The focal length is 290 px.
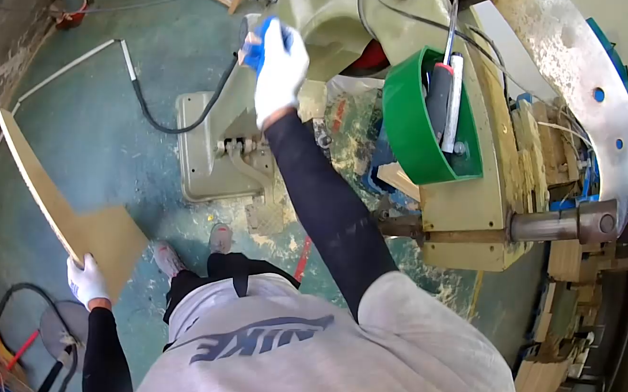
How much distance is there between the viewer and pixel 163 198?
4.066ft

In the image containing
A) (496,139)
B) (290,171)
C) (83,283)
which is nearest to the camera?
(496,139)

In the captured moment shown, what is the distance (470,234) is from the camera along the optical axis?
1.048 feet

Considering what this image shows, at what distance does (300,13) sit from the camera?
509 millimetres

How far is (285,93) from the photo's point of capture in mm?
353

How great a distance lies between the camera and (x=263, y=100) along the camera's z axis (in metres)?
0.359

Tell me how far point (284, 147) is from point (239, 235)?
45.45 inches

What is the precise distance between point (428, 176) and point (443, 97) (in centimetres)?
8.2

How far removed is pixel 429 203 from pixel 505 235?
11.2cm

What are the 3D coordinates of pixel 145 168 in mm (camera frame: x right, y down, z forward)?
(-785, -122, 1201)

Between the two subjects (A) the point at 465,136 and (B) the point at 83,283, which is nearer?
(A) the point at 465,136

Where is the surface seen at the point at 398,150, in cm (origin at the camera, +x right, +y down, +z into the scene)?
(8.8, -4.5, 28.9)

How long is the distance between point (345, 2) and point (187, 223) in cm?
123.1

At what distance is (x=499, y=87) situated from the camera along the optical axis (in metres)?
0.303

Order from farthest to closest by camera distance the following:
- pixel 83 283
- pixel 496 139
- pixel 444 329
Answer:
pixel 83 283 > pixel 496 139 > pixel 444 329

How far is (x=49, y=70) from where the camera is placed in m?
0.934

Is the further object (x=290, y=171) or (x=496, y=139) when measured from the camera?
(x=290, y=171)

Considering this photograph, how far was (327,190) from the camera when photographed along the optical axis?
0.369 m

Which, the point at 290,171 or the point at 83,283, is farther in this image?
the point at 83,283

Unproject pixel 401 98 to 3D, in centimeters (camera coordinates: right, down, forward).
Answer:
(9.2, -9.6, 27.5)

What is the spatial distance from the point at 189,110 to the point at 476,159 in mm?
1277

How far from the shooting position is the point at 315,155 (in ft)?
1.212

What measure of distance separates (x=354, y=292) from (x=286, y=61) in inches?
12.18
